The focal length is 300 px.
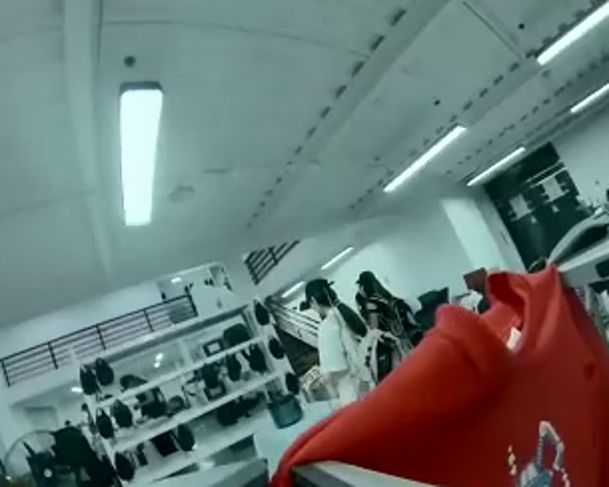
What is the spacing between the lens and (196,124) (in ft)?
6.749

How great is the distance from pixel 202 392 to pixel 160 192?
195.3cm

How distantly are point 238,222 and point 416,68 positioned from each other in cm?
256.5

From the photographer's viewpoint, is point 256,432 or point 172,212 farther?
point 172,212

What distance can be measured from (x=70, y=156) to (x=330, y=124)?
200.8cm

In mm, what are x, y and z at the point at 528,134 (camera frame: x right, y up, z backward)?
(3887, 2061, -4774)

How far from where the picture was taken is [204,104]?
1.940 metres

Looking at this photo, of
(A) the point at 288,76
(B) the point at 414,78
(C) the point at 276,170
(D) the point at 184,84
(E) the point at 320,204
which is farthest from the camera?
(E) the point at 320,204

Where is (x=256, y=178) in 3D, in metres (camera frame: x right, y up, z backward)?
(-0.480, 0.673, -3.116)

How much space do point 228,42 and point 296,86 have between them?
27.22 inches

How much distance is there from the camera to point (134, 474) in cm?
183.7

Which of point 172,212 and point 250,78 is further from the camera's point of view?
point 172,212

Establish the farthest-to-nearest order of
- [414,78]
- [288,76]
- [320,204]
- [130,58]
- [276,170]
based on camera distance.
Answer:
1. [320,204]
2. [276,170]
3. [414,78]
4. [288,76]
5. [130,58]

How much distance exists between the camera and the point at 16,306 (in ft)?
7.929

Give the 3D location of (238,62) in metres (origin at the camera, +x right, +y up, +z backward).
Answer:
(-0.377, 1.128, -1.776)

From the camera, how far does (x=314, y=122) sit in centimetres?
272.8

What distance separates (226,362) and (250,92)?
2374mm

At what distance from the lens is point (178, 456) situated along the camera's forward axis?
7.401 feet

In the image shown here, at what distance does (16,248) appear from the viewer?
187.1 cm

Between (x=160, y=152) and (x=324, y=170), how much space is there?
1951mm

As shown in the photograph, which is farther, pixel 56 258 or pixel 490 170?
pixel 490 170

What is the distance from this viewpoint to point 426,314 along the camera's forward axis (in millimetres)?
2903

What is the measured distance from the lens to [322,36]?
187.1 centimetres
